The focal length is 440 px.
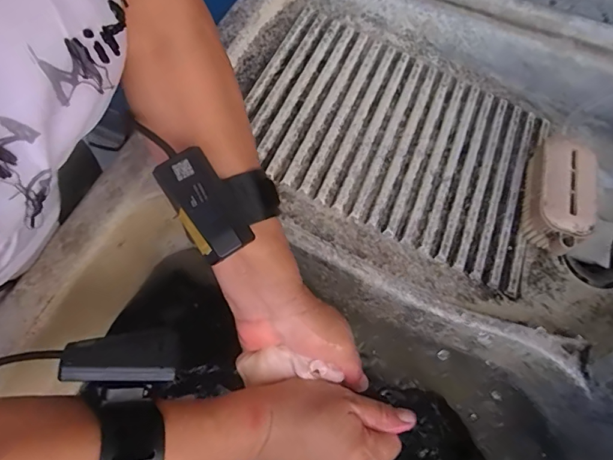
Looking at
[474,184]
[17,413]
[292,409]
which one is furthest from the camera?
[474,184]

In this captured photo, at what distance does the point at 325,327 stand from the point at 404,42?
413 mm

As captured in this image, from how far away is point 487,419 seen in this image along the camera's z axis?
0.42 m

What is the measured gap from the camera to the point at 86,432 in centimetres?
24.0

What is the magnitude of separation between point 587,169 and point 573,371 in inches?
8.08

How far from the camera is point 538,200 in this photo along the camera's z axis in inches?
17.76

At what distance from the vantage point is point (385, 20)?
22.20 inches

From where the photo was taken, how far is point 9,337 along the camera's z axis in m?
0.32

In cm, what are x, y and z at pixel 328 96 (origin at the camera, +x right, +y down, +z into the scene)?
(2.5, -15.2, 49.9)

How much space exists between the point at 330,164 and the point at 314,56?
0.473 feet

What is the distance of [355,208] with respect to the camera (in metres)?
0.45

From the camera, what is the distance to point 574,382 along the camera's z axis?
0.38 m

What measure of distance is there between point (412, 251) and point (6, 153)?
13.75 inches

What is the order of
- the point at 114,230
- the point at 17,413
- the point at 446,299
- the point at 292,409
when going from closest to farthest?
the point at 17,413 → the point at 292,409 → the point at 114,230 → the point at 446,299

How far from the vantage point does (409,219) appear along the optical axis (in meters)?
0.46

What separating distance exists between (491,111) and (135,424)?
0.51 meters

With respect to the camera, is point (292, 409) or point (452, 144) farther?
point (452, 144)

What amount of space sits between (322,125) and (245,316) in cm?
25.0

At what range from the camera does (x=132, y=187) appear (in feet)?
1.29

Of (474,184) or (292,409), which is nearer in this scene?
(292,409)

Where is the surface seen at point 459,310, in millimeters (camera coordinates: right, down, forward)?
(141, 74, 413)

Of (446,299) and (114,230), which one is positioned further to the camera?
(446,299)

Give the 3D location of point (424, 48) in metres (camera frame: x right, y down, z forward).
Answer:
(0.150, -0.233, 0.567)
